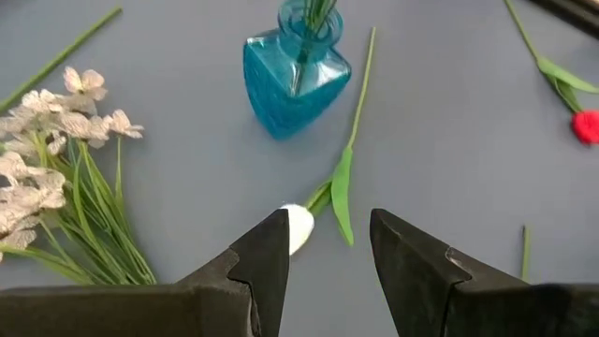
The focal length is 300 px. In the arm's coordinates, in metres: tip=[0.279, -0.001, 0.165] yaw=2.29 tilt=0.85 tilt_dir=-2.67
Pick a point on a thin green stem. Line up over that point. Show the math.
Thin green stem: pixel (372, 32)
Going straight down, the gripper lands at: (262, 281)
Offset right in the image ≈ 0.126 m
Offset up in the image ≈ 0.316 m
Image right, in the arm's axes = (cos(yaw), sin(yaw)) = (cos(2.29), sin(2.29)) = (-0.659, 0.752)
Image up, in the arm's axes = (-sin(yaw), cos(yaw)) = (-0.752, -0.659)
Move = offset right × image right + offset up × image up = 0.126 × (-0.659, 0.752) + 0.316 × (-0.752, -0.659) = (-0.321, -0.113) m
New position = tip + move = (0.279, -0.001) + (-0.321, -0.113) = (-0.042, -0.114) m
Distance to move = √((-0.321)² + (-0.113)²) = 0.340 m
Lined up before the move (within 0.02 m)? 0.340 ≥ 0.02, so no
